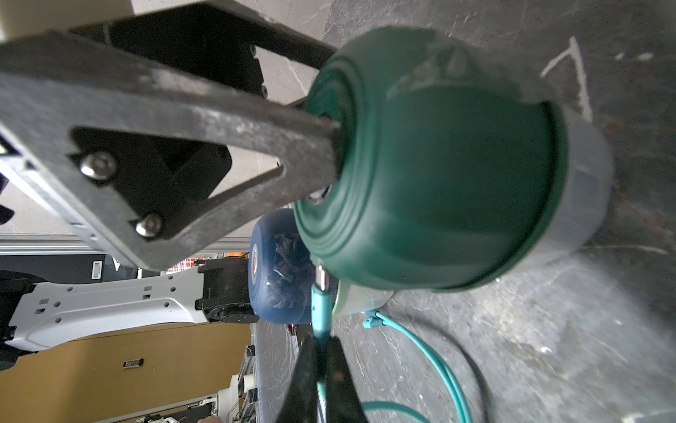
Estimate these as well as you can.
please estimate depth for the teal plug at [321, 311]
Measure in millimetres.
Approx. 85 millimetres
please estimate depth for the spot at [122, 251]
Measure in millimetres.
Approx. 77 millimetres
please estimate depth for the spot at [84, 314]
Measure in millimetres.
Approx. 300 millimetres
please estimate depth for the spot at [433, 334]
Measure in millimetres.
Approx. 169 millimetres
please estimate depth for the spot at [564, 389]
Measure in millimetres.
Approx. 106 millimetres
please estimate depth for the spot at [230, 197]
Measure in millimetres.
Approx. 70 millimetres
